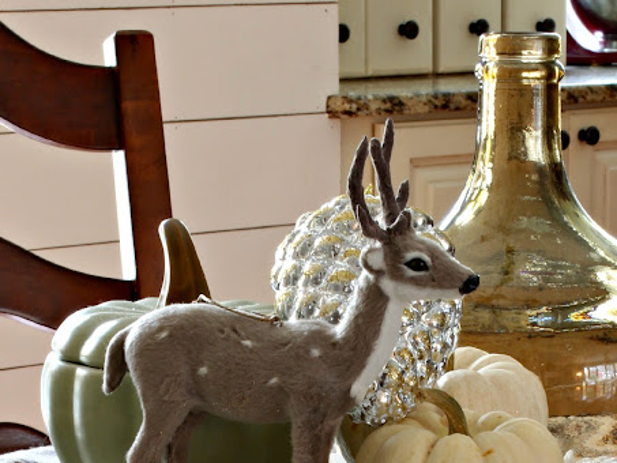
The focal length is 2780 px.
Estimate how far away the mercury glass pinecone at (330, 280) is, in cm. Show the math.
Edges: (351, 206), (352, 421)
Physical size ≈ 10.8 cm
Size in the image = √((352 − 351)² + (421 − 206)²) = 215 px
Depth = focal length × physical size / size in the image = 2780 × 10.8 / 215 = 139.6 cm
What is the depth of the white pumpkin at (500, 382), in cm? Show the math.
Edges: (437, 382), (548, 408)
Physical size ≈ 5.9 cm
Size in the image = √((548 − 437)² + (408 − 382)²) = 114 px
Depth = focal length × physical size / size in the image = 2780 × 5.9 / 114 = 143.9 cm
